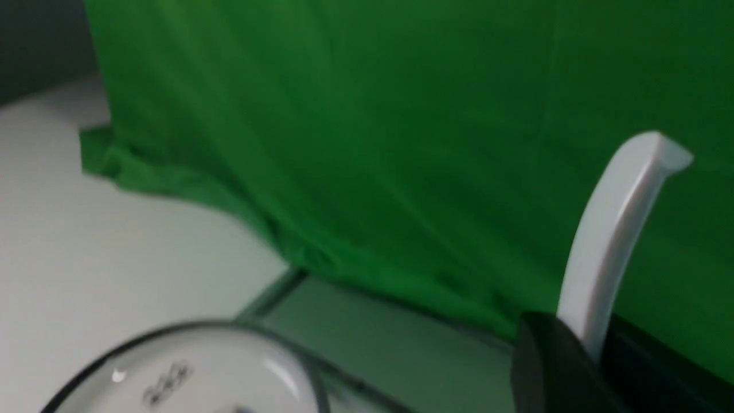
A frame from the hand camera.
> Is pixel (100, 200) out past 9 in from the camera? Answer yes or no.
yes
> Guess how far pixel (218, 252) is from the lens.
Its depth is about 16.0 in.
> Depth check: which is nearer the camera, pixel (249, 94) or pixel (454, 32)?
Pretty sure it's pixel (454, 32).
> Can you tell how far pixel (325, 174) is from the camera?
Estimated at 16.0 in.
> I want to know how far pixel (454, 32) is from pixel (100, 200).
Close to 12.9 in.
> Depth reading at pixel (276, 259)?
16.0 in.
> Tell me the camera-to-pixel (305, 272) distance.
Pixel (305, 272) sits about 16.0 in away.
